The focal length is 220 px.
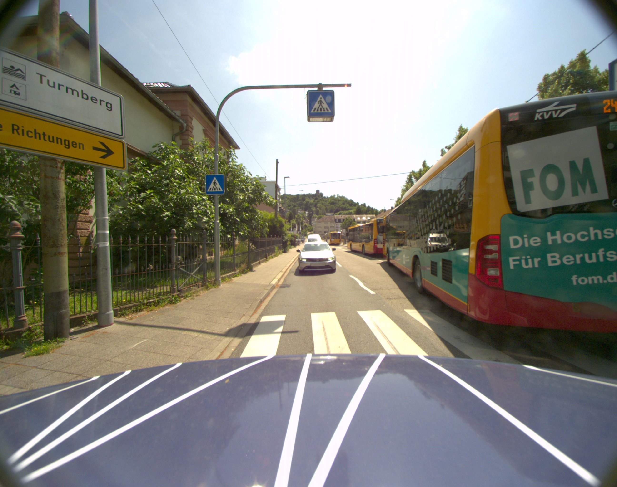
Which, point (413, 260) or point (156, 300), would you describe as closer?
point (156, 300)

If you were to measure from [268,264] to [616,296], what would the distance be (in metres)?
12.6

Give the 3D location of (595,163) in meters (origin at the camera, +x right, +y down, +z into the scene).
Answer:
(3.04, -0.88, 2.30)

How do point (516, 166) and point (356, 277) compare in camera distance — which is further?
point (356, 277)

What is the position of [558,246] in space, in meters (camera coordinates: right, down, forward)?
(2.74, 0.01, 2.39)

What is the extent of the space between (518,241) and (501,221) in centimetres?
29

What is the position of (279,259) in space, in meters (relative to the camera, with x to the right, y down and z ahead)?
(-2.34, 1.06, 16.87)

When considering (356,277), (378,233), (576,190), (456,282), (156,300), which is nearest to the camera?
(576,190)

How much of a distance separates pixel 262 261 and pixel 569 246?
491 inches

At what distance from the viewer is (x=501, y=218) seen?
2.53 metres

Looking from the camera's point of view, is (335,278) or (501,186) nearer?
(501,186)

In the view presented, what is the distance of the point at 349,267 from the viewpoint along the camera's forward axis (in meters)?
12.0

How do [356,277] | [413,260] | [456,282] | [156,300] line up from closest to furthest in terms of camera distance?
[456,282] < [156,300] < [413,260] < [356,277]

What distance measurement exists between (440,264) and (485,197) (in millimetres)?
1684

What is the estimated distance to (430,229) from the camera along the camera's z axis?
4.96 metres

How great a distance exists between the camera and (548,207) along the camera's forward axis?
2419mm

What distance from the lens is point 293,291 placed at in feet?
24.3

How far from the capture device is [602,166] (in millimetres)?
2300

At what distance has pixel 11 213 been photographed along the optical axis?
3.35m

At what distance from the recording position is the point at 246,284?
7.71 metres

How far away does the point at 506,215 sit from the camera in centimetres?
250

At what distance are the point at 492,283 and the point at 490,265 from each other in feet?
0.78

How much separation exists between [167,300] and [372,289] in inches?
221
